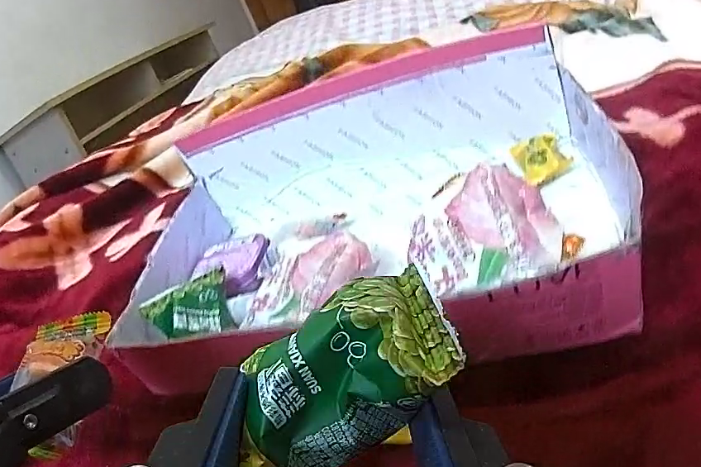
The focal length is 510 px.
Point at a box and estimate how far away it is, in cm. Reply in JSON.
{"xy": [364, 143], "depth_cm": 34.3}
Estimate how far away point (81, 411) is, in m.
0.148
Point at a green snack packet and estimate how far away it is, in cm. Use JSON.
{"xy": [346, 382], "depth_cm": 10.0}
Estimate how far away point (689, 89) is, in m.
0.303
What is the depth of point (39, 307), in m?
0.436
